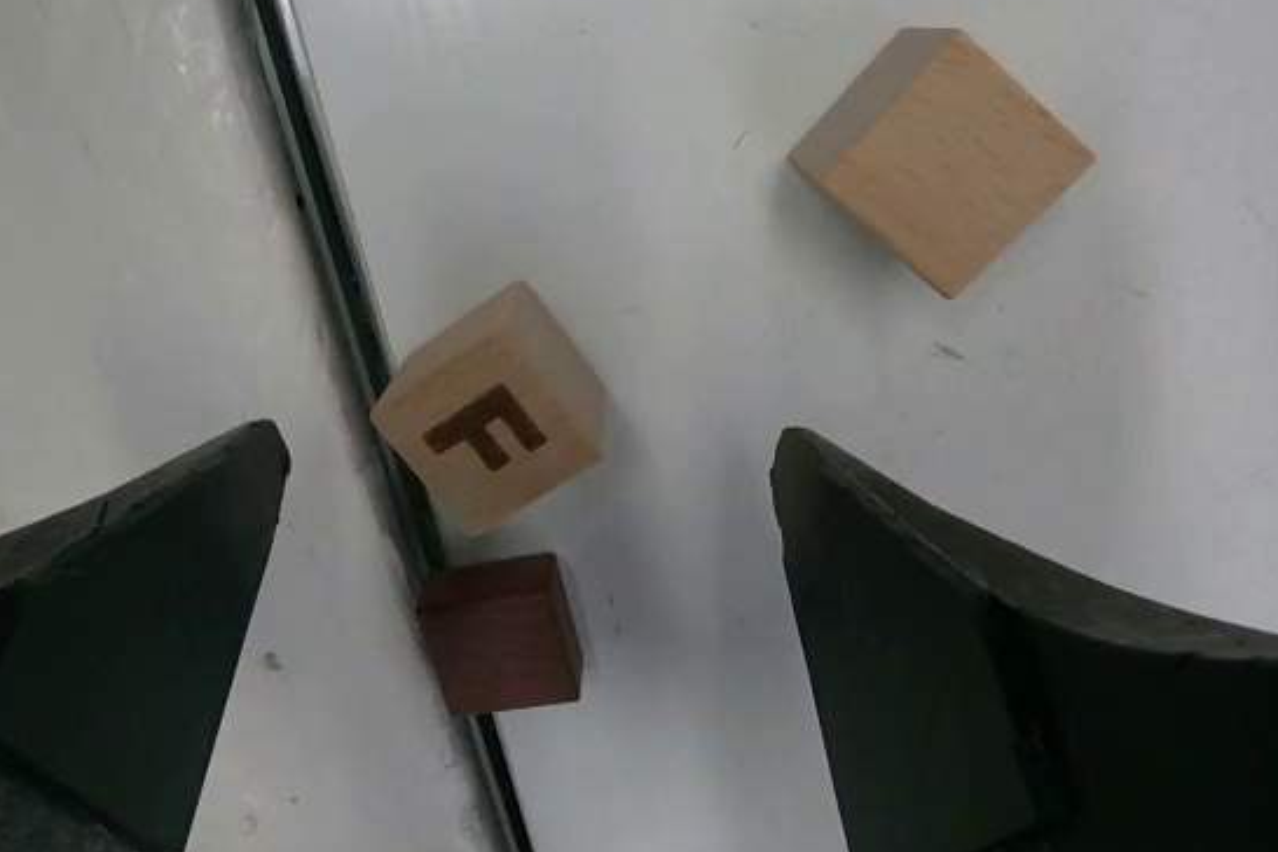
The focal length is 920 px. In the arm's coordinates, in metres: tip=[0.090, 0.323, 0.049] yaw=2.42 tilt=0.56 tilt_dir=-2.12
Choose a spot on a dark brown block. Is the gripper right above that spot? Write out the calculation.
Dark brown block: at (495, 619)
Where the gripper would land: (533, 421)
Gap right in the picture ≈ -0.010 m
Gap up in the picture ≈ -0.053 m
Picture right, in the arm's axes = (cos(yaw), sin(yaw)) = (cos(2.42), sin(2.42)) = (-0.751, 0.661)
Picture up, in the arm's axes = (-sin(yaw), cos(yaw)) = (-0.661, -0.751)
Move = gap right × picture right + gap up × picture up = -0.010 × (-0.751, 0.661) + (-0.053) × (-0.661, -0.751) = (0.043, 0.033) m
Target = tip + move = (0.090, 0.323) + (0.043, 0.033) = (0.133, 0.356) m
Distance to move = √(0.043² + 0.033²) = 0.054 m
Lined up (within 0.02 m)? 0.054 ≥ 0.02, so no
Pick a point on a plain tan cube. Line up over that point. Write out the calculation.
Plain tan cube: at (937, 148)
Where the gripper would land: (533, 421)
Gap right in the picture ≈ 0.062 m
Gap up in the picture ≈ 0.048 m
Picture right, in the arm's axes = (cos(yaw), sin(yaw)) = (cos(2.42), sin(2.42)) = (-0.751, 0.661)
Picture up, in the arm's axes = (-sin(yaw), cos(yaw)) = (-0.661, -0.751)
Move = gap right × picture right + gap up × picture up = 0.062 × (-0.751, 0.661) + 0.048 × (-0.661, -0.751) = (-0.078, 0.005) m
Target = tip + move = (0.090, 0.323) + (-0.078, 0.005) = (0.012, 0.328) m
Distance to move = √((-0.078)² + 0.005²) = 0.078 m
Lined up to begin with (within 0.02 m)? 0.078 ≥ 0.02, so no
